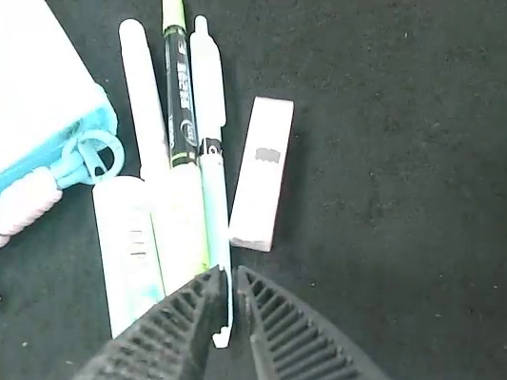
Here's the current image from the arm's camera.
I want a half-size crop that excludes the white pen @ 140,95. Which half do I discard, right or left?
Left.

If we keep only the pixel columns to the left of the small white block @ 263,171's center, is the white pen @ 140,95's center kept?
Yes.

In this photo, which edge of the small white block @ 263,171 faces toward the green highlighter @ 179,85: left or right?
Left.

Suppose the wrist-camera picture is spun 180 degrees. Of the white pen @ 140,95 or the stubby white tube @ 130,247, which ends up closer to the image's bottom?
The white pen.

